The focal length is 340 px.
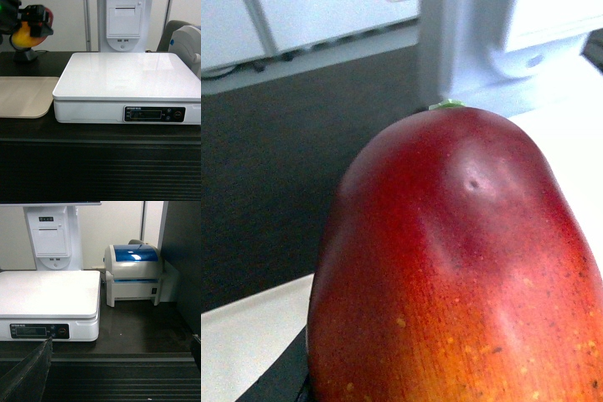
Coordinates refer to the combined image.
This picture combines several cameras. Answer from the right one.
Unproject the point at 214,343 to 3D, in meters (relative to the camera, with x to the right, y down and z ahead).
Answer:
(-0.146, 0.112, 0.269)

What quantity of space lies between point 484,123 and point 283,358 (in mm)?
67

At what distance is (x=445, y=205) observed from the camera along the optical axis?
6.4 centimetres

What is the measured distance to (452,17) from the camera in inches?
11.09

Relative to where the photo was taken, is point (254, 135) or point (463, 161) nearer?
point (463, 161)

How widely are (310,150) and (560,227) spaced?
37.4cm

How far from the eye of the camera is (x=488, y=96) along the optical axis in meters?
0.345

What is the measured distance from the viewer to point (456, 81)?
1.072 ft

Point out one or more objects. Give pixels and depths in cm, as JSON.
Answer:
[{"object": "mango", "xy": [463, 276], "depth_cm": 5.9}]

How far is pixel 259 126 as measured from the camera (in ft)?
1.440

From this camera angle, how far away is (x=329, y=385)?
6.0 cm

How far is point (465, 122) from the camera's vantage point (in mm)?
75

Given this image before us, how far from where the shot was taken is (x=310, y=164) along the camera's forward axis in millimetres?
395

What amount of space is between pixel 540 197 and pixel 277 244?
1.006ft

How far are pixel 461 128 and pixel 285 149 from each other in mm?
373

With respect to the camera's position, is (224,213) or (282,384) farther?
(224,213)

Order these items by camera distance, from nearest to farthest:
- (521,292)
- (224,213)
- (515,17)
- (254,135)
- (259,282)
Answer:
(521,292) → (515,17) → (259,282) → (224,213) → (254,135)

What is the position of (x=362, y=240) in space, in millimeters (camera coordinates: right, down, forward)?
(-8, 8, 67)
